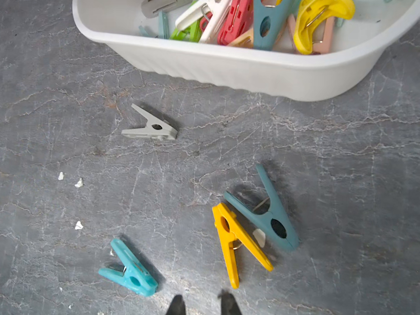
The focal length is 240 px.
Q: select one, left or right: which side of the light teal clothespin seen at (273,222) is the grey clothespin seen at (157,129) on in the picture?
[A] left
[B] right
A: [A] left
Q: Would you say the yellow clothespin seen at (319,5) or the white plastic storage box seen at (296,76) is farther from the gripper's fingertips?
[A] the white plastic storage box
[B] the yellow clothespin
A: [B] the yellow clothespin
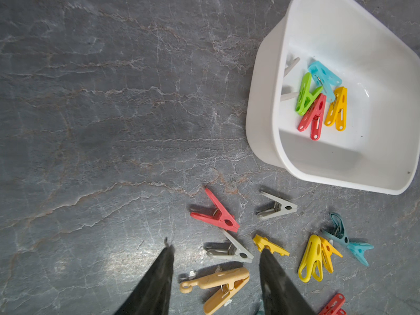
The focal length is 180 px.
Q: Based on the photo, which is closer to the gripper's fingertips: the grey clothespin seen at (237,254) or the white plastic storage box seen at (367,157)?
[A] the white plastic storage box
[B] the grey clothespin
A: [B] the grey clothespin
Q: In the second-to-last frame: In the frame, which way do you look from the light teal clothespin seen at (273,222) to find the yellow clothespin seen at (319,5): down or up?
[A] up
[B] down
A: [A] up
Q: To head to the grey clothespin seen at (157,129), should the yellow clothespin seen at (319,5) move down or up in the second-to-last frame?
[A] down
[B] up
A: [A] down
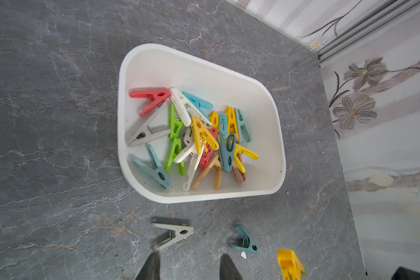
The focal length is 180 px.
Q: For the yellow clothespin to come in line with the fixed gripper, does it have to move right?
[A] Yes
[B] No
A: [B] No
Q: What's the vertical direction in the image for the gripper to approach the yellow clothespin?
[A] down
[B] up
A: [A] down
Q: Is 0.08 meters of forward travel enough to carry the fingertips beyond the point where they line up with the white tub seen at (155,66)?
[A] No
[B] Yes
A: [A] No
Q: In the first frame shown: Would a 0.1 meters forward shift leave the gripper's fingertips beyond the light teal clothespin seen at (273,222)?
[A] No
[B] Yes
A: [B] Yes
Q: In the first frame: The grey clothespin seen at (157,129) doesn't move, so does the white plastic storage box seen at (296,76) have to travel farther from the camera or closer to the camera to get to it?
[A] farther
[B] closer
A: [A] farther
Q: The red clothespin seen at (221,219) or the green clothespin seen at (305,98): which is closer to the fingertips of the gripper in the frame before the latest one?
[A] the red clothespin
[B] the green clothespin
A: [A] the red clothespin
